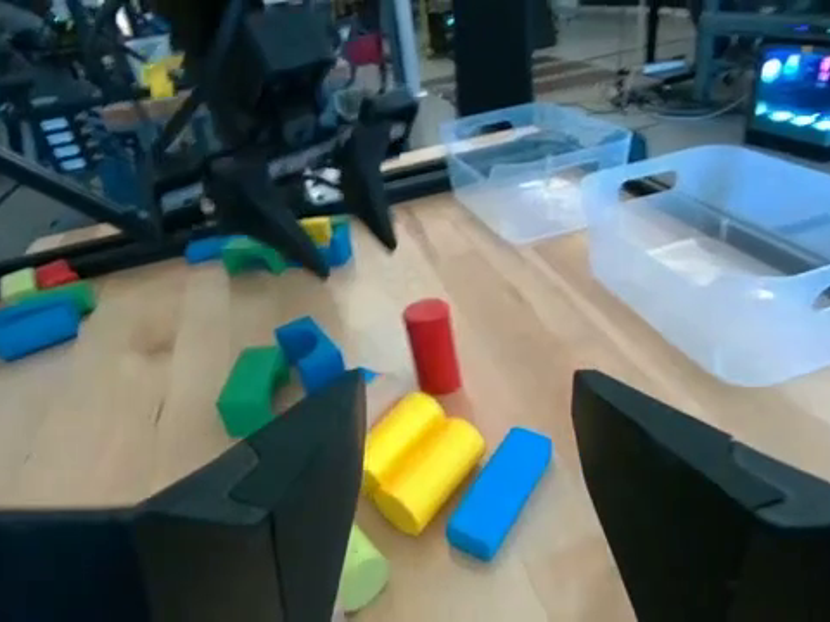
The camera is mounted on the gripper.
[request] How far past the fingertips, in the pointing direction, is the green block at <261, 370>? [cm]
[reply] 24.6cm
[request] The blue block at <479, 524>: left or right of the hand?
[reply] Right
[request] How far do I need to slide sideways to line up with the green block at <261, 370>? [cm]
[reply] Left: 11.4cm
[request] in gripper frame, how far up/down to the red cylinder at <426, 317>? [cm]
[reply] Down: 7.0cm
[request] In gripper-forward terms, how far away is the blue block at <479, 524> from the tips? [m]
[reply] 0.120m
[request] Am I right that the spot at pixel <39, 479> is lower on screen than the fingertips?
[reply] Yes
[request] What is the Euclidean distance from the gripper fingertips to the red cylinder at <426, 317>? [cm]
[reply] 23.7cm
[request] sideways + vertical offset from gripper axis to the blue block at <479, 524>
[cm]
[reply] Right: 2.1cm and down: 13.5cm
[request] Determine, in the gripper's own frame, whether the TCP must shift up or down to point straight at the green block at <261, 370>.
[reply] Down
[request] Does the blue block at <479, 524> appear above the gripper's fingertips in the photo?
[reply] No
